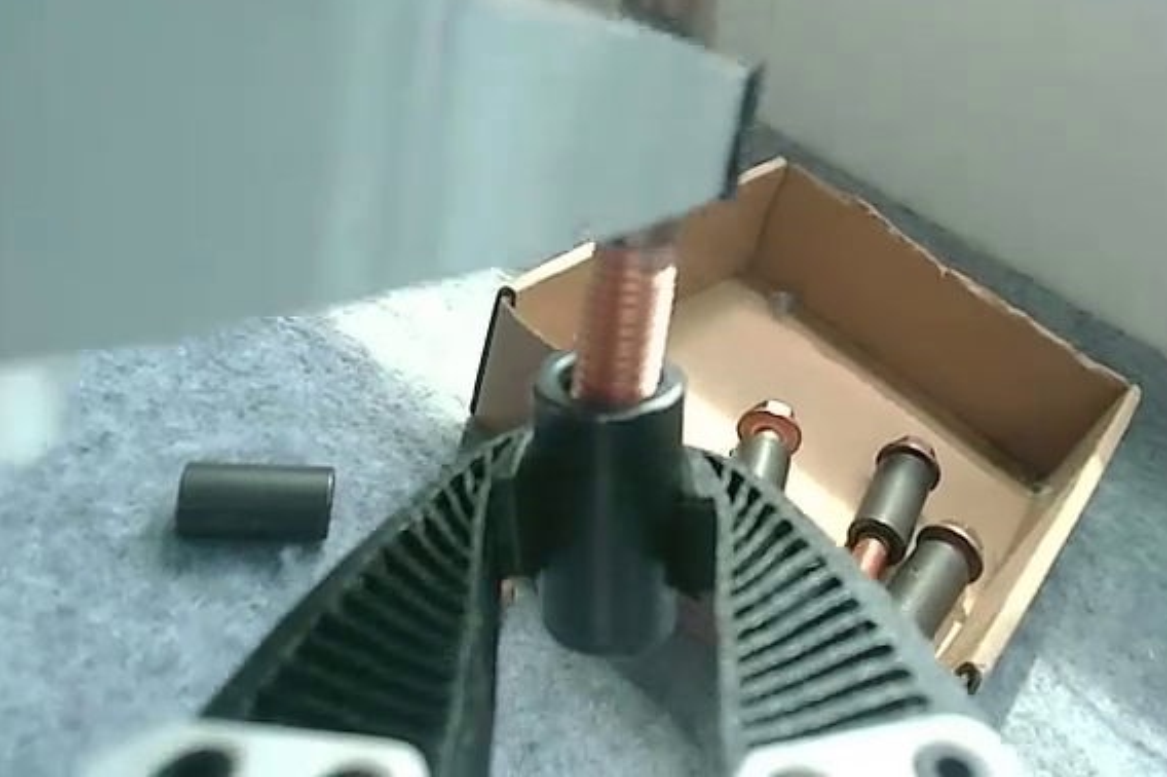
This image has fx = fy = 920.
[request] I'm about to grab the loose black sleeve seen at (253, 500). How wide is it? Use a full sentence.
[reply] To fit around the loose black sleeve seen at (253, 500), the fingers should spread 1.8cm.
